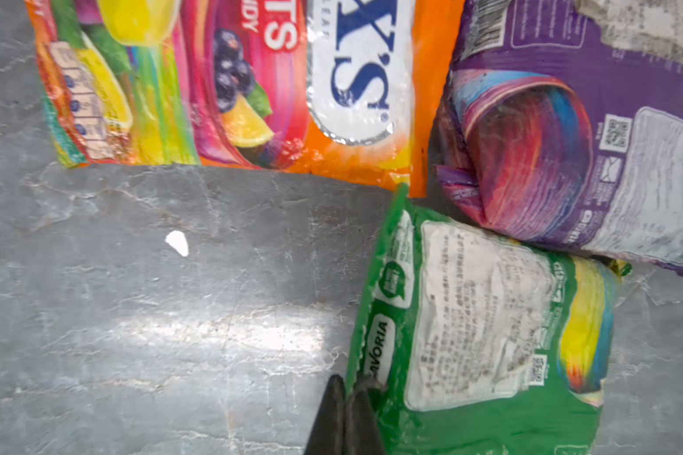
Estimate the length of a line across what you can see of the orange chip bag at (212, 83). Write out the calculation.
True size ≈ 15.3 cm
Opposite edges: (43, 83), (443, 83)
Size in pixels = 443 - 43 = 400 px
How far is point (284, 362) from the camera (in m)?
0.15
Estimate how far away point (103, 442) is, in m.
0.15
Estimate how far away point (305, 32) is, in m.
0.10
